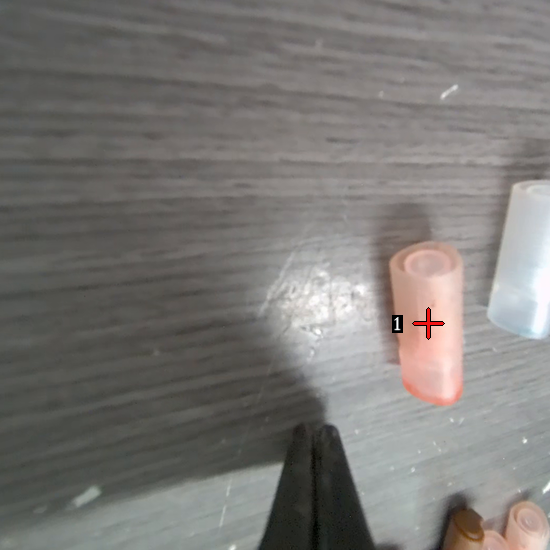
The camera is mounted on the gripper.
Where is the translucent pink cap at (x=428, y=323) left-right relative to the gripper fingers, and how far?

right by 2.7 centimeters

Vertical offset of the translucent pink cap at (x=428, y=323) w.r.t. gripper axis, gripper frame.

up by 3.9 centimeters

